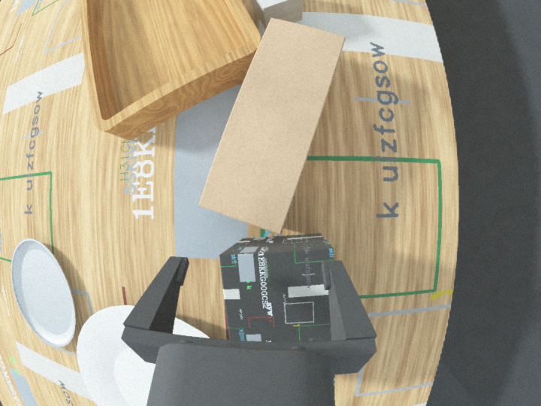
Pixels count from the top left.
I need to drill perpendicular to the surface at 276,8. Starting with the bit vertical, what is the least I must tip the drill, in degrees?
~89 deg
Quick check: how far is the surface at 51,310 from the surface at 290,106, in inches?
~13in
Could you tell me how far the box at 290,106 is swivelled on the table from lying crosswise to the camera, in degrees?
~71 deg
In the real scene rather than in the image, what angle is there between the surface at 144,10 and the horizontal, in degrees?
~0 deg
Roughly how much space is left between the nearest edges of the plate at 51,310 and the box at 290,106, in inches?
~7in
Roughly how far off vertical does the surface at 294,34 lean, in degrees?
~90 deg
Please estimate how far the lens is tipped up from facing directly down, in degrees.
~5 deg
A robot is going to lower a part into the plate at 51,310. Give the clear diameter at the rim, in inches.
~5in
